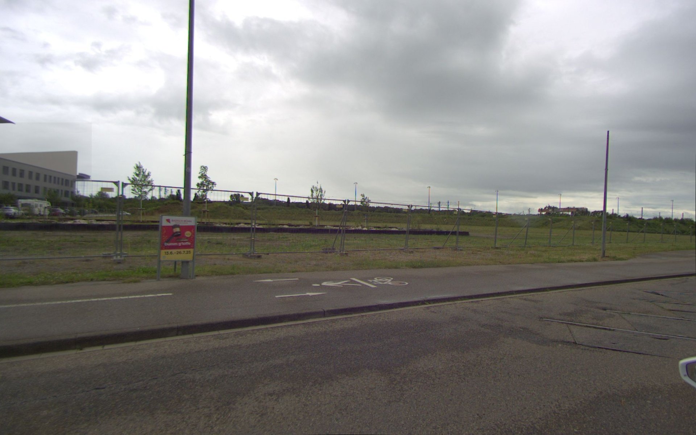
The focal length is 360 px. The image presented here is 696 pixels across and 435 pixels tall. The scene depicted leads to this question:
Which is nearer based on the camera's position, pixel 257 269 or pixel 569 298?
pixel 569 298

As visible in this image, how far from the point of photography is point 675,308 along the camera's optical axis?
678 centimetres

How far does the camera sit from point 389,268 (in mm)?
9818

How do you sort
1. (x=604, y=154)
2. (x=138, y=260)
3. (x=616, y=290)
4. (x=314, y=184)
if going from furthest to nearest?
(x=314, y=184) > (x=604, y=154) > (x=138, y=260) > (x=616, y=290)

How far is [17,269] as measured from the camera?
764cm

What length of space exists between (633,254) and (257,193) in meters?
17.7

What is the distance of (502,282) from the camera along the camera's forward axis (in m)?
8.39

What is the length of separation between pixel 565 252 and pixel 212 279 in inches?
627

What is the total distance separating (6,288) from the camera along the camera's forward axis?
6.04m

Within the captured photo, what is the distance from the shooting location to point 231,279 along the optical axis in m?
7.42

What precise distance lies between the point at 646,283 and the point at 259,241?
1567 centimetres

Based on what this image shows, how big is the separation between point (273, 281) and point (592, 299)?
646 centimetres

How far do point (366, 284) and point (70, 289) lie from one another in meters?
5.33

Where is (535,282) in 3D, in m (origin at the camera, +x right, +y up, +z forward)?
(4.37, -1.42, 8.42)

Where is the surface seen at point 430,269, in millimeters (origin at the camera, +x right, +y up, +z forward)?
(2193, -1304, 9828)

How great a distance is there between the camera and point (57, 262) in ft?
28.8

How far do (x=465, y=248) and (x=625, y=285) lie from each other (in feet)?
27.0

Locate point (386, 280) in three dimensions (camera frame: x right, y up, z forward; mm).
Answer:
(818, -1303, 8081)

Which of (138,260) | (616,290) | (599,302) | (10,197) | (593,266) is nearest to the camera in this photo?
(599,302)

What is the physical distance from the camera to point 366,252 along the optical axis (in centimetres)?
1282

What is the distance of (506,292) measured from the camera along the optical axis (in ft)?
24.5

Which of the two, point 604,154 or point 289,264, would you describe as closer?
point 289,264

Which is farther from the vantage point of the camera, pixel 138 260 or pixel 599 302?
pixel 138 260
